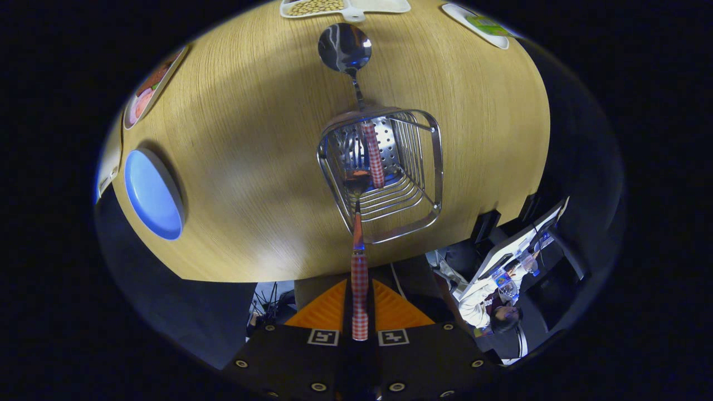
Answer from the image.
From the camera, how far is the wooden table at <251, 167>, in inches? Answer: 7 in
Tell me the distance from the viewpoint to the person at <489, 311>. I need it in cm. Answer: 56 cm
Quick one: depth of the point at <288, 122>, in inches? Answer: 6 in
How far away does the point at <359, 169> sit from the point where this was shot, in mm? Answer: 193 mm
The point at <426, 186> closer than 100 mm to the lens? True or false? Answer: false
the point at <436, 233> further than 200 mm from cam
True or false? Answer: true
